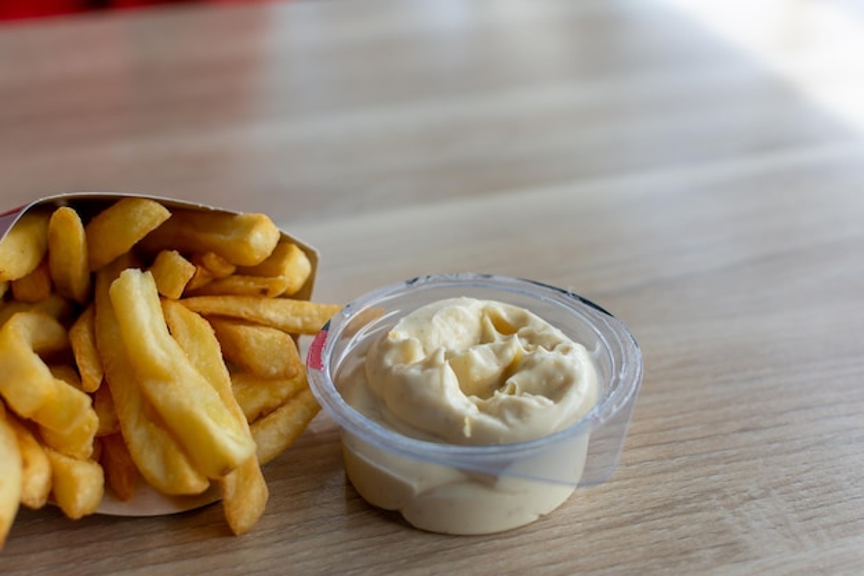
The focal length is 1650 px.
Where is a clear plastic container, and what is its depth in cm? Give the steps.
Pixel: (489, 467)
Edges: (326, 412), (630, 415)
Size in pixels = √((630 − 326)² + (415 − 412)²) = 304 px
Actual size ≈ 6.4 cm
Depth = focal length × actual size ÷ size in pixels = 1650 × 6.4 ÷ 304 = 34.7 cm
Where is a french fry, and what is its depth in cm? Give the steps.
Pixel: (216, 373)
Edges: (185, 307), (254, 522)
Size in pixels = √((254 − 185)² + (522 − 307)²) = 226 px
Actual size ≈ 4.8 cm
Depth = focal length × actual size ÷ size in pixels = 1650 × 4.8 ÷ 226 = 35.0 cm
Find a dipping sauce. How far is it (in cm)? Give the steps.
Pixel: (469, 408)
Edges: (359, 491), (566, 336)
Size in pixels = √((566 − 359)² + (491 − 336)²) = 259 px
Actual size ≈ 5.5 cm
Depth = focal length × actual size ÷ size in pixels = 1650 × 5.5 ÷ 259 = 35.0 cm
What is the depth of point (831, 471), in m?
0.367
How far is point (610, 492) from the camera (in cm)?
36.2
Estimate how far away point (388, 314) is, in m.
0.399
